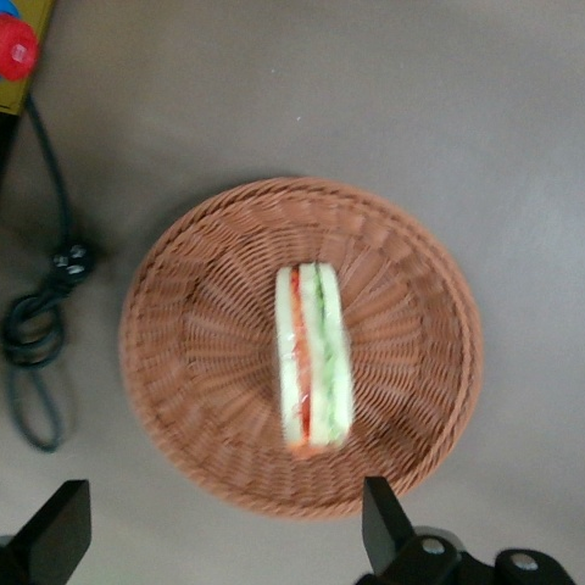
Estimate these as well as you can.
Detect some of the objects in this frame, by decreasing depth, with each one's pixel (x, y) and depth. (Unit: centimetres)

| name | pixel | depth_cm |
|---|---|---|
| coiled black cable | [32, 332] | 44.8 |
| brown wicker basket | [198, 350] | 43.1 |
| wrapped sandwich | [316, 384] | 33.0 |

